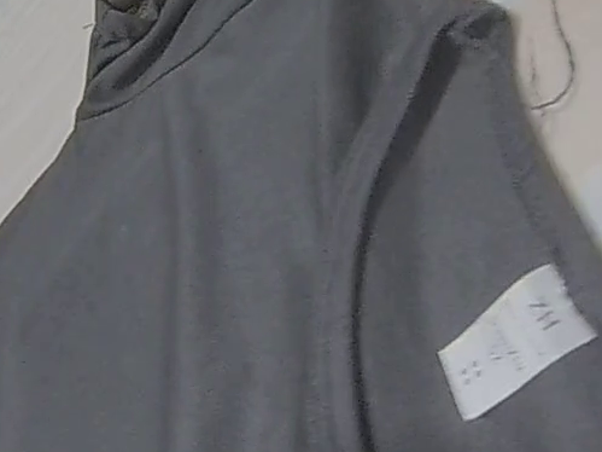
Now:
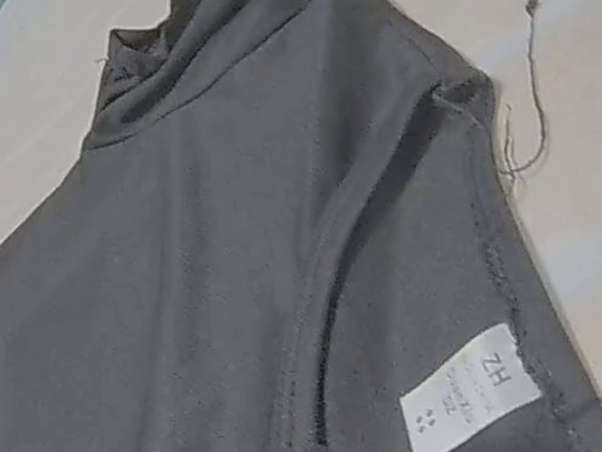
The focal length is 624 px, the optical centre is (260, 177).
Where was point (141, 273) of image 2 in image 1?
[151, 241]
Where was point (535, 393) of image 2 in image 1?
[587, 335]
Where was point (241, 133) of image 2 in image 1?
[244, 88]
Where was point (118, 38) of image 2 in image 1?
[105, 2]
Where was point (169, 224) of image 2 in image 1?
[176, 188]
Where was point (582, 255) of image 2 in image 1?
out of view
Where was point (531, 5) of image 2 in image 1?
out of view
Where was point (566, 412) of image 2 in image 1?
out of view
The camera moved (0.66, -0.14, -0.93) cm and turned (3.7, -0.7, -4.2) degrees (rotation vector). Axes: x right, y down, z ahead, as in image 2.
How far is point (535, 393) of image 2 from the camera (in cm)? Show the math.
In image 1: (587, 335)
Lens distortion: too large to triangulate
Depth by eye ≈ 12.2 cm
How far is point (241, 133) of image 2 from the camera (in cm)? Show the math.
In image 1: (244, 88)
Lens distortion: small
With the camera's turn undone = (244, 88) rotated by (-3.7, 0.7, 4.2) degrees = (257, 128)
Shift in x = 257 - 241 = 16 px
Pixels from centre = 257 - 260 = -3 px
Depth = (focal length × move right - pixels from centre × move ahead) / shift = (624 × 0.66 - (-3) × (-0.93)) / 16 = (411.84 - 2.79) / 16 = 409.05 / 16 = 25.6 cm
